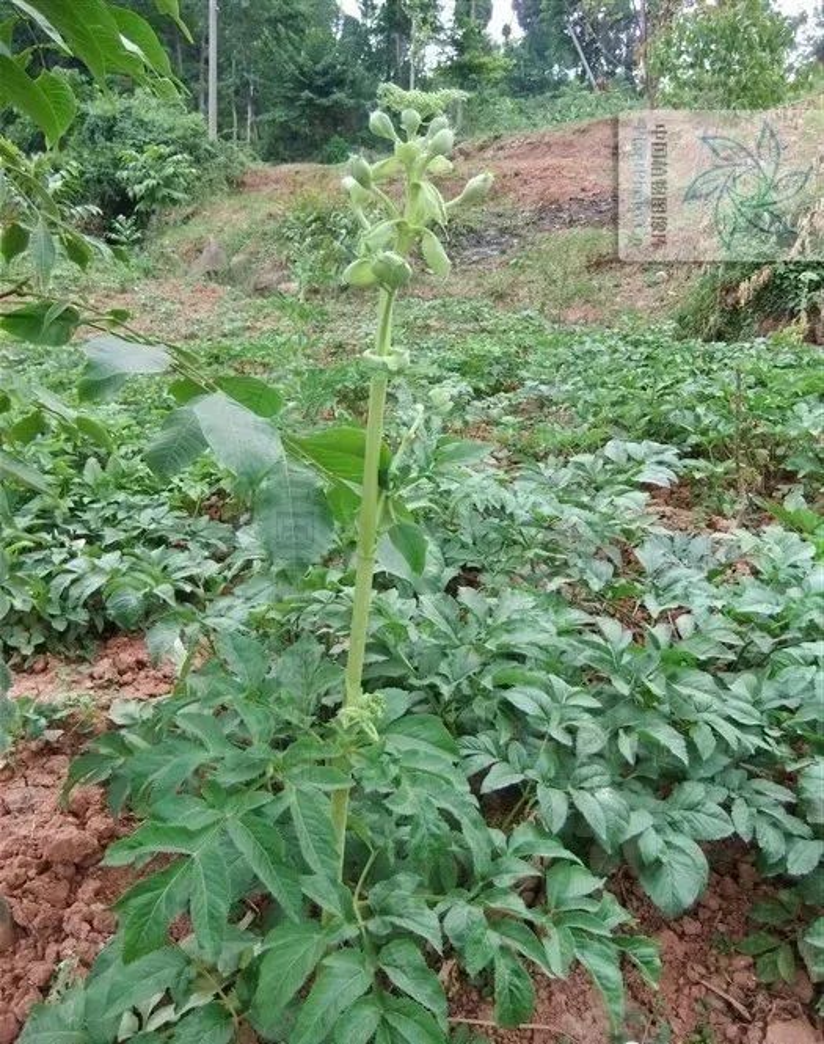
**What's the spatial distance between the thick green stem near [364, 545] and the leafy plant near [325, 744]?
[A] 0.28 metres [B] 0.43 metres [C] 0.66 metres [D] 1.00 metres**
A

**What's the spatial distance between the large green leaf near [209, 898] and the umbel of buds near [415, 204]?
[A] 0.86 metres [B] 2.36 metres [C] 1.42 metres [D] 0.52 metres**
A

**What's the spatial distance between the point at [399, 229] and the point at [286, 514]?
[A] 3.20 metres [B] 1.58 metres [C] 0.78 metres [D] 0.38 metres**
D

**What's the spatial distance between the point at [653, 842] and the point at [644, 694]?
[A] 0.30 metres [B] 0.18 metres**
A

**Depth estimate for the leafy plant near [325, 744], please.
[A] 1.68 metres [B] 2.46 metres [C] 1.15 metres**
A

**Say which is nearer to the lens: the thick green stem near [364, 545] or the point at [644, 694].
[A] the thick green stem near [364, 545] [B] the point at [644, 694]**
A

